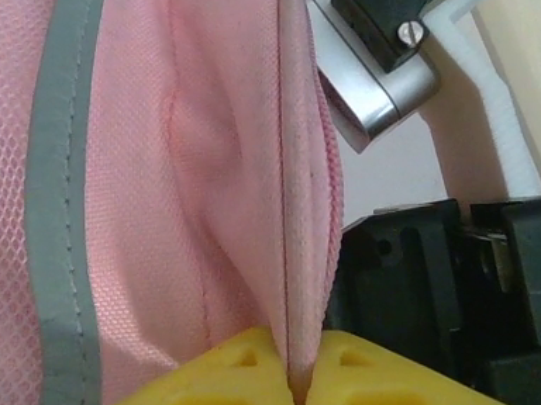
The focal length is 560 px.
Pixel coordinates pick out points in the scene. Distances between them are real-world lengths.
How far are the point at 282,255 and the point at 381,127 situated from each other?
0.170 ft

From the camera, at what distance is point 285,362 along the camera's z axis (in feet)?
0.265

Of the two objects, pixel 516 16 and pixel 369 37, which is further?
pixel 516 16

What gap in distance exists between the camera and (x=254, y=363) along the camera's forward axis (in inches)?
3.23

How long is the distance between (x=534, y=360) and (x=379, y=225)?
34mm

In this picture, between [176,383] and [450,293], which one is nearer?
[176,383]

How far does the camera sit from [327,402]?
7.0 centimetres

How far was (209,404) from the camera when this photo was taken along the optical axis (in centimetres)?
7.4

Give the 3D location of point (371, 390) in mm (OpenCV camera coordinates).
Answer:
(13, 24, 74)

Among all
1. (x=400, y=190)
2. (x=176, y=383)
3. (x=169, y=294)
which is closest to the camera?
(x=176, y=383)

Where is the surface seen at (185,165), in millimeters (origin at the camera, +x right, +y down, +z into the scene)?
(-19, -9, 128)

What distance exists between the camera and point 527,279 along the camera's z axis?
89mm

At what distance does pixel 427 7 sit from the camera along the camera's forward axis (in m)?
0.117

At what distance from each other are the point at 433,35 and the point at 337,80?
2.3 centimetres

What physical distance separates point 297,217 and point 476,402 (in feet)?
0.112

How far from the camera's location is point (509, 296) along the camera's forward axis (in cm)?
9.5

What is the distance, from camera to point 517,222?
0.293 ft

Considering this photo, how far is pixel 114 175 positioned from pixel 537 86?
624 mm

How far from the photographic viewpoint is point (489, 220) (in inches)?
4.29

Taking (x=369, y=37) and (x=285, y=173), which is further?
(x=369, y=37)

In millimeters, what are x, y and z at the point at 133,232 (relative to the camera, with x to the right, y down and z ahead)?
(-30, 6, 123)

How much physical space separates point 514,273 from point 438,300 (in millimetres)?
16

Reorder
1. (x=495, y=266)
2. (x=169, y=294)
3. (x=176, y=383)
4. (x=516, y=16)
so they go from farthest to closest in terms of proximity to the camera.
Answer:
(x=516, y=16), (x=169, y=294), (x=495, y=266), (x=176, y=383)
